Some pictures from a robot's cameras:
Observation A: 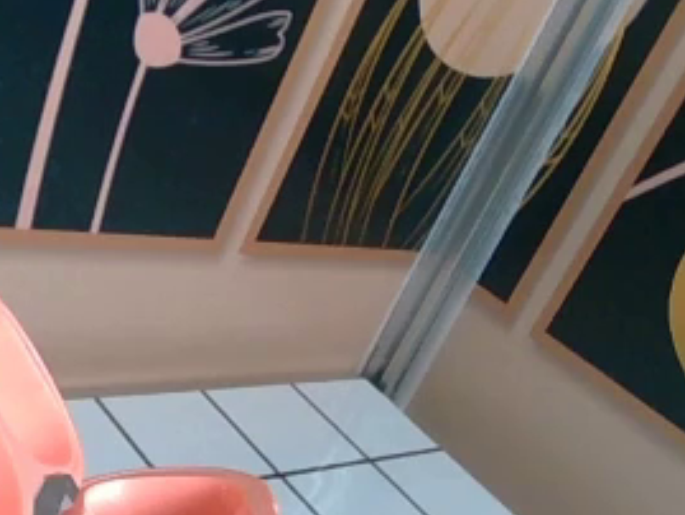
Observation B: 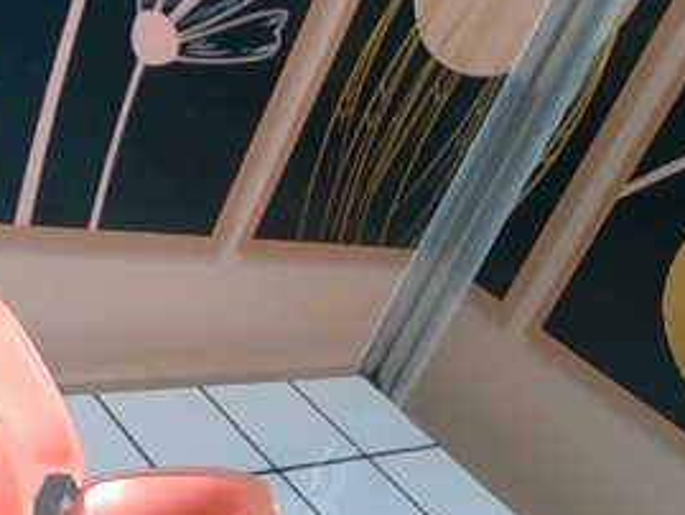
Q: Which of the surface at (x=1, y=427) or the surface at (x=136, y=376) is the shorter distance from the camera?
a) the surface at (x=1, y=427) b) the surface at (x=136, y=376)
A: a
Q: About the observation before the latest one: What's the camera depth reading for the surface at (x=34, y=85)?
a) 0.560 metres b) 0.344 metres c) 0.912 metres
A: a
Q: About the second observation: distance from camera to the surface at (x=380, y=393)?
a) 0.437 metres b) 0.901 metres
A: b
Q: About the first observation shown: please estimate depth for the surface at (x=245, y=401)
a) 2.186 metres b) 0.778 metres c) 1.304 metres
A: b
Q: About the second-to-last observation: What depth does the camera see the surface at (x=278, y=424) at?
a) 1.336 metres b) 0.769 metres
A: b
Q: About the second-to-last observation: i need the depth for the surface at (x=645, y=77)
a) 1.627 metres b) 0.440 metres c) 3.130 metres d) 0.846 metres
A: d
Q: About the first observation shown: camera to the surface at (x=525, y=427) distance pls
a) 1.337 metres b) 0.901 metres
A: b
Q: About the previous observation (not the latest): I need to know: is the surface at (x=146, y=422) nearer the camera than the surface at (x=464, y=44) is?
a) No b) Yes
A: b
